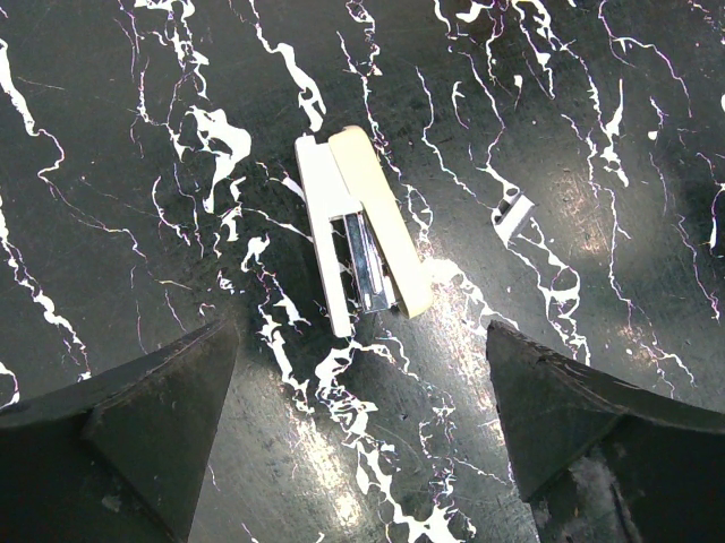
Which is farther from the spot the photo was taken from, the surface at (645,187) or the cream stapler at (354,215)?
surface at (645,187)
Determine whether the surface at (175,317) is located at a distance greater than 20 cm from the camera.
Yes.
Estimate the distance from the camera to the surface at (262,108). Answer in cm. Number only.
24.4
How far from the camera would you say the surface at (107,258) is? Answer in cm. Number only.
23.6
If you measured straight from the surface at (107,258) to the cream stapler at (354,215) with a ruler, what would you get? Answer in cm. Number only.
13.6
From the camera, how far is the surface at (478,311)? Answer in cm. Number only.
25.7
